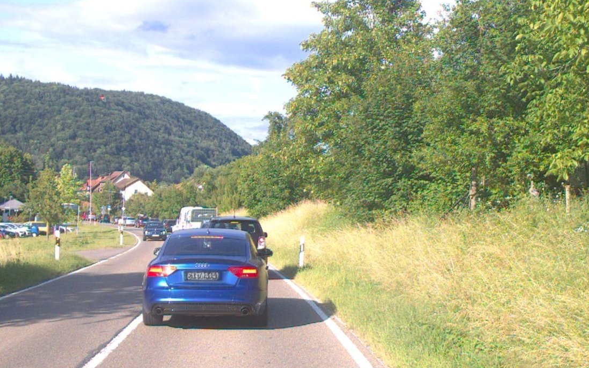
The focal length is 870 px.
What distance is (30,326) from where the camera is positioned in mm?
12475

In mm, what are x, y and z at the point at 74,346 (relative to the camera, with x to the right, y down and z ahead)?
(-2680, 1891, 10559)

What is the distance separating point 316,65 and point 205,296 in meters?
32.8

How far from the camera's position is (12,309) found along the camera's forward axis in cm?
1485

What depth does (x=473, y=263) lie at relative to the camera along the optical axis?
53.8ft

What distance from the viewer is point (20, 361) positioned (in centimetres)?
933

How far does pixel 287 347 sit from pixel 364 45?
31988 mm

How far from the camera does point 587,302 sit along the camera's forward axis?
10252 millimetres

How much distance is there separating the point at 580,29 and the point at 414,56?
28698 mm

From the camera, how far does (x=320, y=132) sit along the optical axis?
134 ft

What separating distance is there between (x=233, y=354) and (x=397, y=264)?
10186mm

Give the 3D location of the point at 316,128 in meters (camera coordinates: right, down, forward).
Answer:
(1.13, -2.72, 44.34)

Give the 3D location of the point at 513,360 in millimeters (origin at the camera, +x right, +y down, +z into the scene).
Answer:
(2215, 1701, 8688)

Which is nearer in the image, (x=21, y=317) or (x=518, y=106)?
(x=21, y=317)

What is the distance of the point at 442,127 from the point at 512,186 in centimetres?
240

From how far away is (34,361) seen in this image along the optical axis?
937 cm

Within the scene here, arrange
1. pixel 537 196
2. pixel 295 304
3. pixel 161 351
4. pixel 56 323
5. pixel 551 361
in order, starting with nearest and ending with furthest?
pixel 551 361 → pixel 161 351 → pixel 56 323 → pixel 295 304 → pixel 537 196

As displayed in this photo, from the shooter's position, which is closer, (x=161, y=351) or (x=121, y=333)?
(x=161, y=351)

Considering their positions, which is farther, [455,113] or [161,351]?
[455,113]

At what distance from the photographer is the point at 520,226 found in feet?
60.4

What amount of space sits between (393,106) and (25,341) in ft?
82.2

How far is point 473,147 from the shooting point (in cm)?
2151

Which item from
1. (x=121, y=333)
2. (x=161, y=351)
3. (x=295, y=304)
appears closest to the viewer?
(x=161, y=351)
